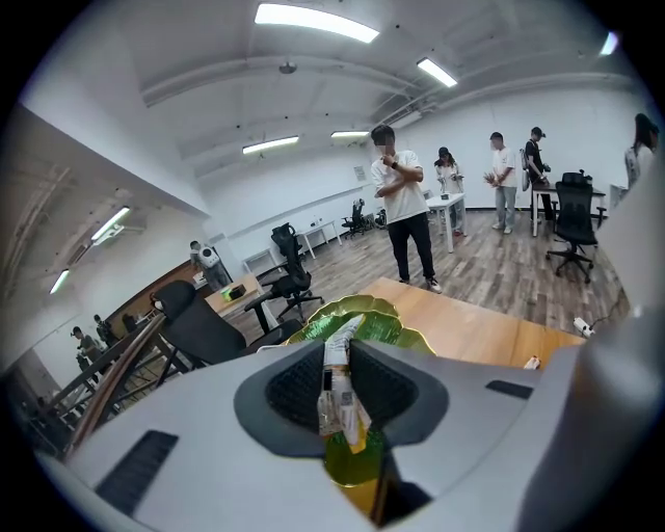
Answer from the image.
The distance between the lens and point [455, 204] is 2.36 metres.
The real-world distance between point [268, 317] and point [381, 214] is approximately 4.74 metres.
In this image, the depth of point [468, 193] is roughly 3.25 metres.
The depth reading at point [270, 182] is 3.94 metres.
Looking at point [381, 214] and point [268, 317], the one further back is point [381, 214].
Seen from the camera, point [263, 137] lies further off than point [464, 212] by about 0.52 metres.
